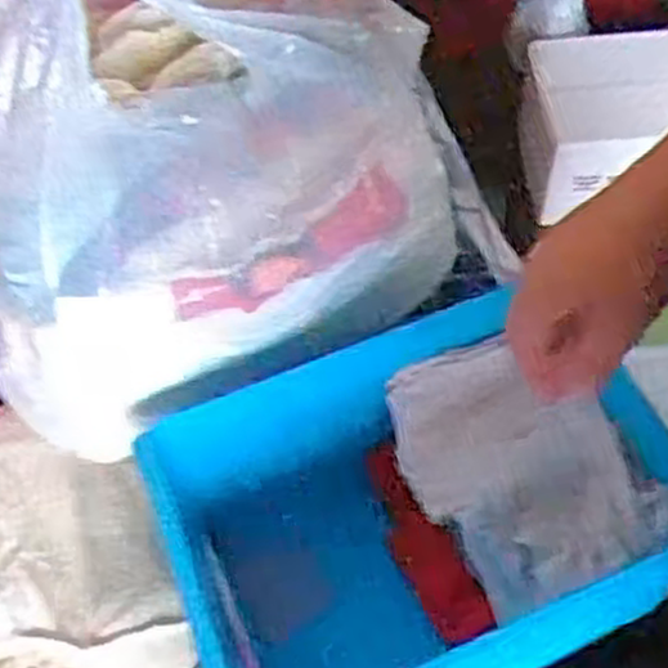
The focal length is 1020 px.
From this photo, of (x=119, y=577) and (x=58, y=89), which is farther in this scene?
(x=119, y=577)

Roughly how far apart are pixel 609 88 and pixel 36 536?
734 millimetres

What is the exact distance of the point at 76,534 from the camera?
633 mm

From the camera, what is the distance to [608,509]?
1.867 ft

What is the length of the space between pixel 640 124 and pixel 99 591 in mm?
725

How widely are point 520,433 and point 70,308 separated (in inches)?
10.71

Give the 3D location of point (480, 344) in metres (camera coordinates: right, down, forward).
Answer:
(0.091, 0.006, 0.629)

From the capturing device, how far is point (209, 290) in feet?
1.84

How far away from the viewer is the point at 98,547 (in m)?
0.63

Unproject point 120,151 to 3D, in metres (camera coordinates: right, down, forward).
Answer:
(-0.113, -0.097, 0.535)

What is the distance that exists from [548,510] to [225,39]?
33.5 centimetres

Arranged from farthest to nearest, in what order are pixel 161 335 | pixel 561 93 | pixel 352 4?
pixel 561 93 → pixel 352 4 → pixel 161 335

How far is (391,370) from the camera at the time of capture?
2.044ft

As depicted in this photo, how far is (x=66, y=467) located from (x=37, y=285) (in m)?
0.15

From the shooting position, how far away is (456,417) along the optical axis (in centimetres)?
62.3

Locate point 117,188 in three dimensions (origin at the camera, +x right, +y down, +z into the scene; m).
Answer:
(-0.115, -0.078, 0.542)

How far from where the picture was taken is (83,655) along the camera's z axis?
57.6 centimetres

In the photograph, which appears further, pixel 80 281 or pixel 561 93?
pixel 561 93

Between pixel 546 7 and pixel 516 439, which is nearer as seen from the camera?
pixel 516 439

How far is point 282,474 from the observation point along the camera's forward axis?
60.3 cm

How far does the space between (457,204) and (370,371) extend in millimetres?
262

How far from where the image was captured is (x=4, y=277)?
56.9cm

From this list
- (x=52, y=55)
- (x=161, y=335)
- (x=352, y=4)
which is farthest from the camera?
(x=352, y=4)
